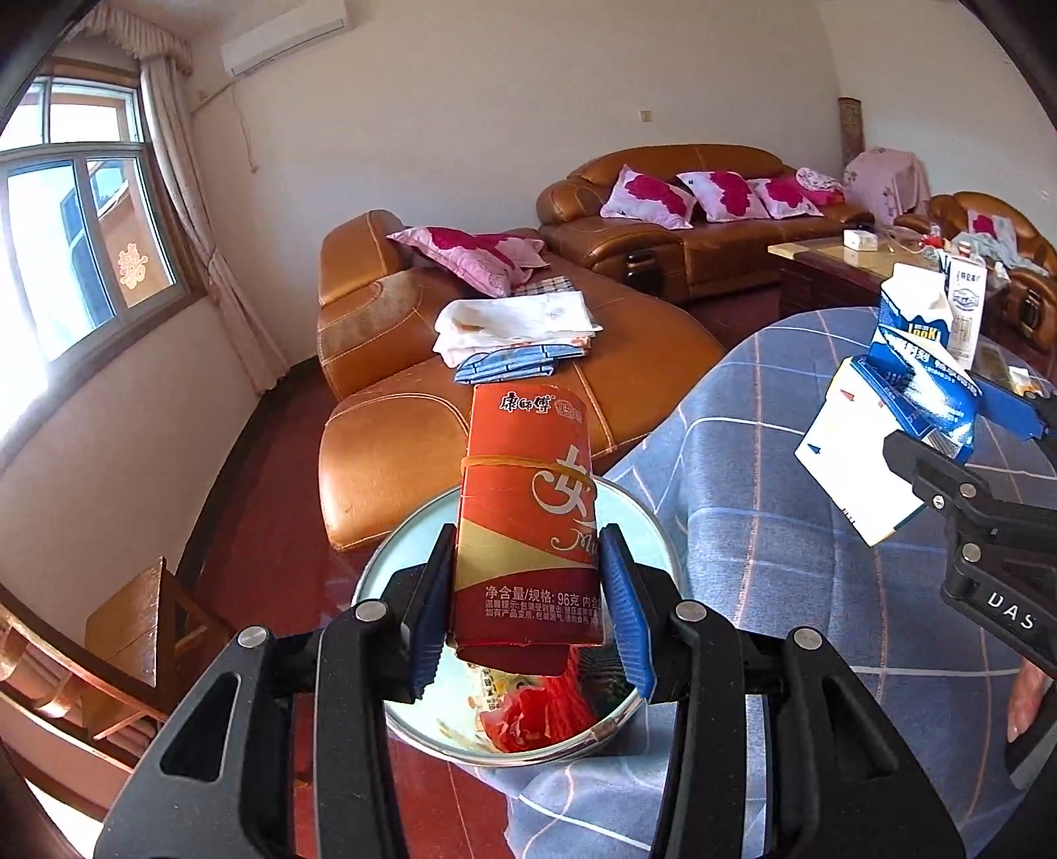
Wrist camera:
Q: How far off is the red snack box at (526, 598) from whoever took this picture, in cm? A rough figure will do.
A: Roughly 10 cm
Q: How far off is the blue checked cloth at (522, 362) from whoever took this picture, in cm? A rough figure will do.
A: Roughly 89 cm
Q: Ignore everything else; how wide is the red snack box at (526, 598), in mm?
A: Roughly 41 mm
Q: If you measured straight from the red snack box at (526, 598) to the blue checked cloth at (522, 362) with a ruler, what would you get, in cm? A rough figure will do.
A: Roughly 81 cm
